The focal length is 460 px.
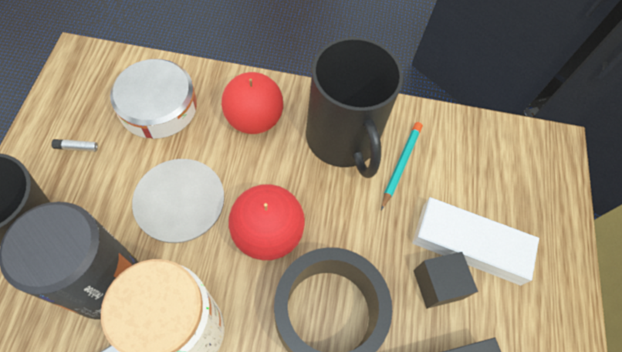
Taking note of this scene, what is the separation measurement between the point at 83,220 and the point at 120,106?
17.9cm

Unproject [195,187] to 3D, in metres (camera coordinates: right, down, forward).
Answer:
(-0.117, 0.012, 0.462)

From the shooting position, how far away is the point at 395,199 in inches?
18.72

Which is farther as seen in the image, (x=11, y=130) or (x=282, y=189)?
(x=11, y=130)

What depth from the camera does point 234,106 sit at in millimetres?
452

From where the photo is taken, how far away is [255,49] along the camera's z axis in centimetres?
152.3

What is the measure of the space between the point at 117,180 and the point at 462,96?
122.5 cm

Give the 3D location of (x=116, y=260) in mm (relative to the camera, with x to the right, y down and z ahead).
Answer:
(-150, 65, 351)

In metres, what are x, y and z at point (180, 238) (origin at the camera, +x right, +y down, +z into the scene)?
(-0.126, 0.060, 0.439)

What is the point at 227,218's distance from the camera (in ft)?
1.492

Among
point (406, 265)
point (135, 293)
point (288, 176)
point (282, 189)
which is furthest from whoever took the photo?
point (288, 176)

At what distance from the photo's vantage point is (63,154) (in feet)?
1.553

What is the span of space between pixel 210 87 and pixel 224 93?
67mm

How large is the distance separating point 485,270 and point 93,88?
1.508 ft

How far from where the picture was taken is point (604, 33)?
4.076ft

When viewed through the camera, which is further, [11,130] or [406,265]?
[11,130]

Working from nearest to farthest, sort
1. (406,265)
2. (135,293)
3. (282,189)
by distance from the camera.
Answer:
(135,293) → (282,189) → (406,265)

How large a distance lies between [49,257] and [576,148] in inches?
20.76

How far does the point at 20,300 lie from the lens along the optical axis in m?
0.408

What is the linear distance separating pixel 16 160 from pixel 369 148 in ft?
1.040

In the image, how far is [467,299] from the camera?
435 millimetres

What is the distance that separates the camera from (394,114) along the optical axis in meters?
0.521

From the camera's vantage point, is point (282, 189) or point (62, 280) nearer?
point (62, 280)
